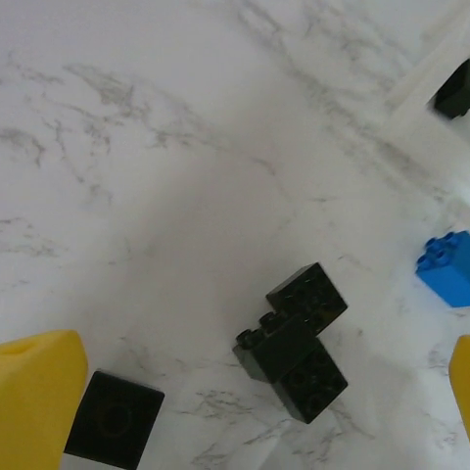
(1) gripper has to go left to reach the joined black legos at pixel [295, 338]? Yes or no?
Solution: no
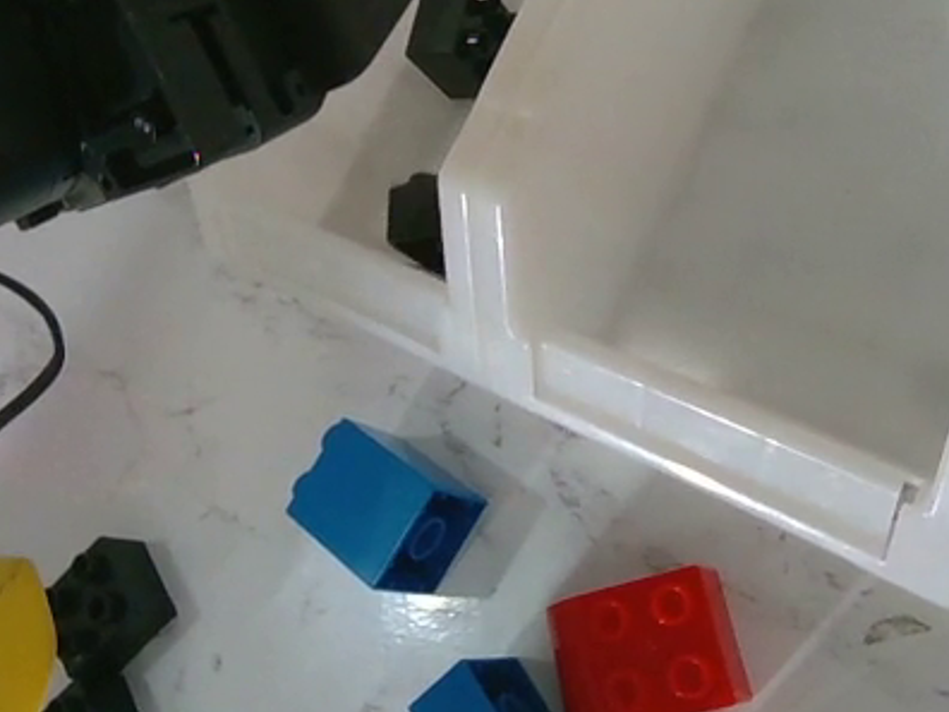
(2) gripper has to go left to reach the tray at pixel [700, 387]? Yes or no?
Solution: no
